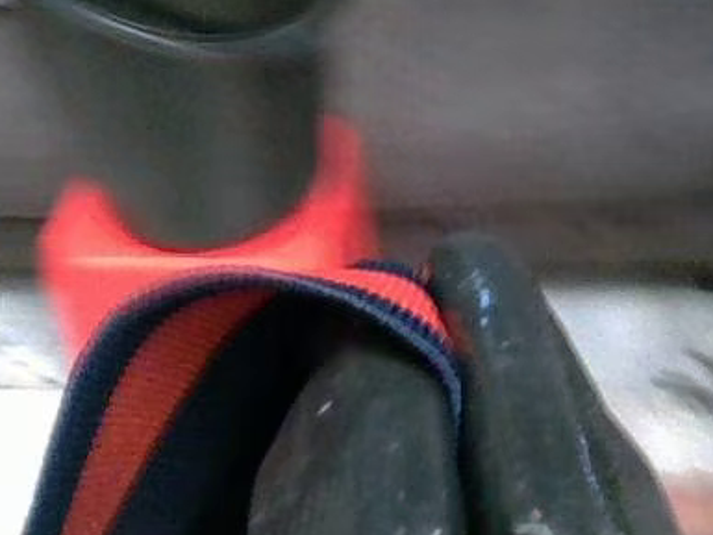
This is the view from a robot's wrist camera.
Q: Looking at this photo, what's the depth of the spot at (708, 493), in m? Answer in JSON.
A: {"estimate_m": 0.936}
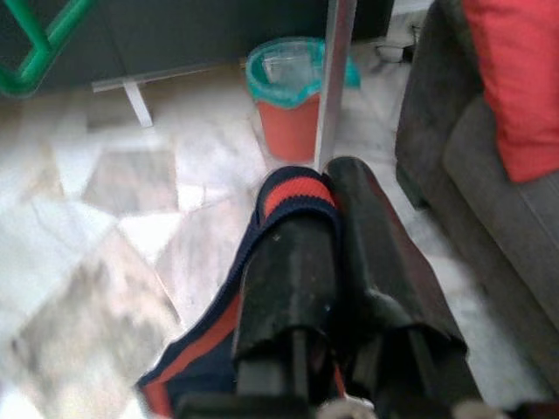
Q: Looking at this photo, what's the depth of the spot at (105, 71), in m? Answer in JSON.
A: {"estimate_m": 0.930}
